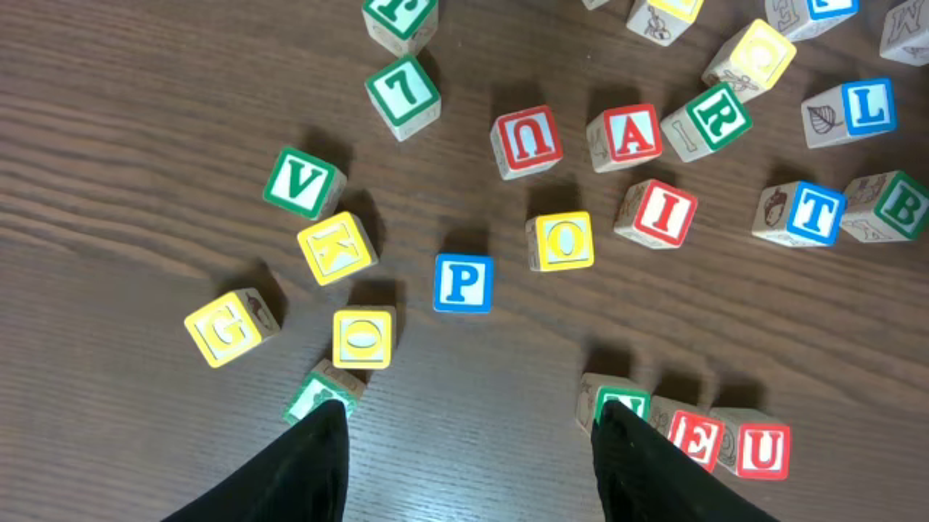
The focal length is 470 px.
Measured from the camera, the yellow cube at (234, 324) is 24.0cm away.
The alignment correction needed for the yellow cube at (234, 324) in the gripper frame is 11.8cm to the left and 6.2cm down.
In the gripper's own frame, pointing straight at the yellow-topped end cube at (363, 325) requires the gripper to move down.
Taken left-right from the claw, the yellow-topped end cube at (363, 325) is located 5.3cm to the left.
